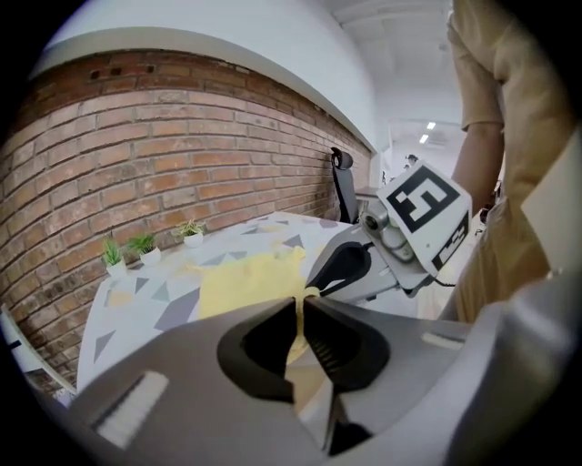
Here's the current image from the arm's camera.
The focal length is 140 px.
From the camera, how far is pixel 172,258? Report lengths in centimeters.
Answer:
Roughly 32.1 centimeters from the viewpoint.
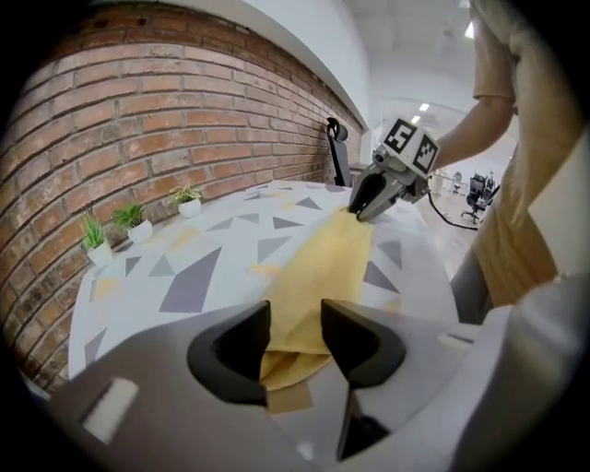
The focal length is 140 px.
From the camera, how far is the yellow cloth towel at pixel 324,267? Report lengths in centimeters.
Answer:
Roughly 14.0 centimeters from the viewpoint.
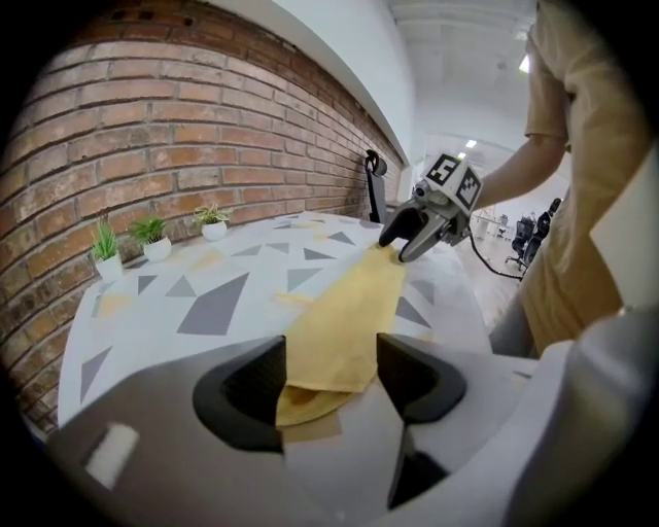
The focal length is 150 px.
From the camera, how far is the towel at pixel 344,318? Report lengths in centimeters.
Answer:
Roughly 12.5 centimeters from the viewpoint.
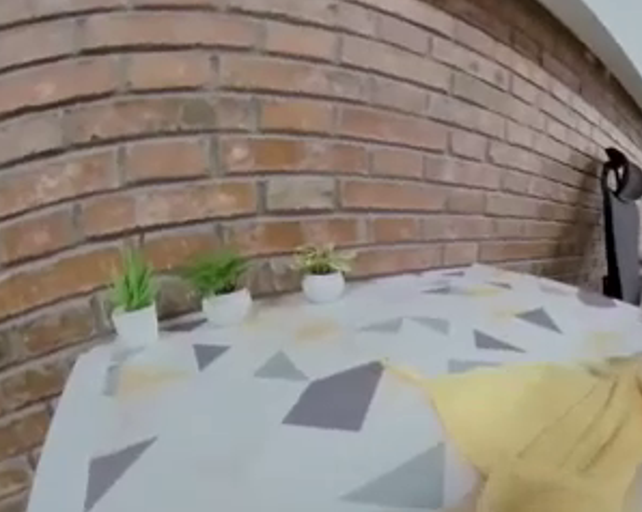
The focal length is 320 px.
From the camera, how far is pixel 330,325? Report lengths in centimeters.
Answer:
Roughly 40.3 centimeters from the viewpoint.
